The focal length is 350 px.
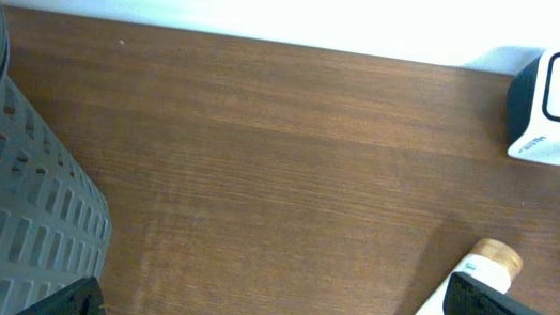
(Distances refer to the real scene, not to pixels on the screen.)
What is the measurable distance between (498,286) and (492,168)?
166mm

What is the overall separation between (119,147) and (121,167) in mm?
28

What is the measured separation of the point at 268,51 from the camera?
0.521 m

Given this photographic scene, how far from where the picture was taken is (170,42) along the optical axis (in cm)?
52.0

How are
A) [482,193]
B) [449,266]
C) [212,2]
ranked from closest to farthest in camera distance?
[449,266], [482,193], [212,2]

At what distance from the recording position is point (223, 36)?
0.529 metres

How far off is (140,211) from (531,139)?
1.604ft

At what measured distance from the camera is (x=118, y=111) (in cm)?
47.0

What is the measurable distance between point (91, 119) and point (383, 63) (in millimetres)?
420

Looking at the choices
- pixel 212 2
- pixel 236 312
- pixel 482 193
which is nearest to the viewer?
pixel 236 312

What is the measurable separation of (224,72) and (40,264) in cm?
34.1

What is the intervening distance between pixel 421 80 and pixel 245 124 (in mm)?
265

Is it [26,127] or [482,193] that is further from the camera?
[482,193]

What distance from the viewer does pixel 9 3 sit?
1.766 ft

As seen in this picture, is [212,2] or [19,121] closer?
[19,121]

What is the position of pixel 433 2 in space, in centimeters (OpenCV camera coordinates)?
(19.0, -19.2, 43.7)

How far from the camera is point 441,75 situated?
20.34 inches

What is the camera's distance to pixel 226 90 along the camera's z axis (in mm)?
491

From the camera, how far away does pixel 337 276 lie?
15.58 inches

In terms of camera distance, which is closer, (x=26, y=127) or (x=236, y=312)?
(x=26, y=127)

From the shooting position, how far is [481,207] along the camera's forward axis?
437 mm

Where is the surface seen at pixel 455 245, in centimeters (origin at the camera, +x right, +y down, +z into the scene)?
(21.2, 10.6, 41.6)

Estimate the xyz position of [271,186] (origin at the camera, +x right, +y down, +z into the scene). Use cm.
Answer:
(-1.0, 3.7, 43.6)
